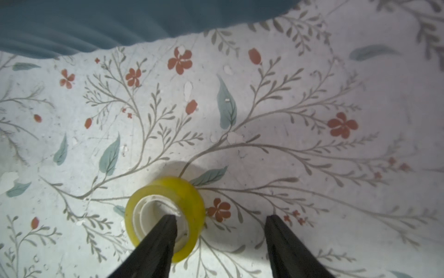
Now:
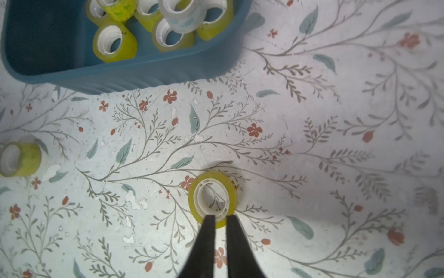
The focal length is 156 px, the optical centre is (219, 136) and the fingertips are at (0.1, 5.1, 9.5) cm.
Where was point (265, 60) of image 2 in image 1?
out of view
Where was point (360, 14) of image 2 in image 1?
out of view
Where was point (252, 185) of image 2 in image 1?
[331, 220]
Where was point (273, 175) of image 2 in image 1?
[372, 206]
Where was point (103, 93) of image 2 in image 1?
[61, 55]
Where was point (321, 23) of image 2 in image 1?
out of view
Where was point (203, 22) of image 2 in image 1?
out of view
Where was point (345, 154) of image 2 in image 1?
out of view
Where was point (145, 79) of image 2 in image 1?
[133, 25]
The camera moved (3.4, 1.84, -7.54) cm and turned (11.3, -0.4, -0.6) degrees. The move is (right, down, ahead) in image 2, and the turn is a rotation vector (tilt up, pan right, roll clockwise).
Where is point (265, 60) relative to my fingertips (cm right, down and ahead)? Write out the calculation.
In image 1: out of view, so can't triangulate
Estimated depth: about 17.0 cm
Right of the camera: about 5.0 cm
Down from the camera: about -7.7 cm
Offset = (right, down, depth) - fingertips = (5.0, -7.7, 17.0) - (0.1, 5.1, 9.5) = (4.9, -12.8, 7.5) cm
Between the fingers? no
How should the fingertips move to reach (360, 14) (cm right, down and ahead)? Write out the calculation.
In image 1: out of view, so can't triangulate
Estimated depth: about 15.8 cm
Right of the camera: about 14.4 cm
Down from the camera: about -11.6 cm
Offset = (right, down, depth) - fingertips = (14.4, -11.6, 15.8) - (0.1, 5.1, 9.5) = (14.3, -16.7, 6.3) cm
Between the fingers? no
